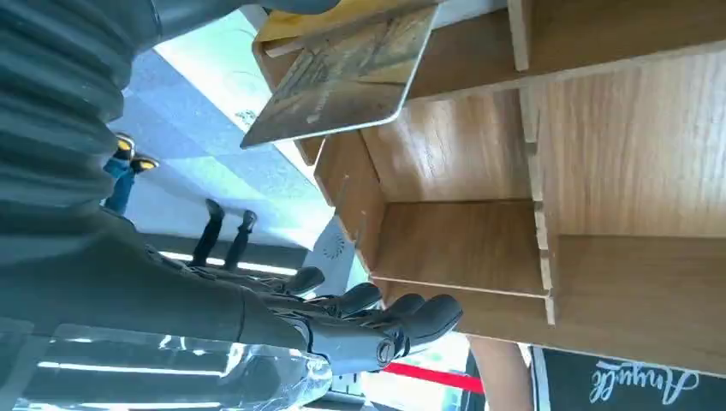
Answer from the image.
Out of pixel column 379, row 251 and pixel column 706, row 142, the one further from the camera is pixel column 379, row 251.
Checking pixel column 650, row 80 against pixel column 522, row 221, the one with less depth is pixel column 650, row 80.
Measured from the camera, the closer of pixel column 695, row 37 and pixel column 590, row 271 is pixel column 695, row 37.
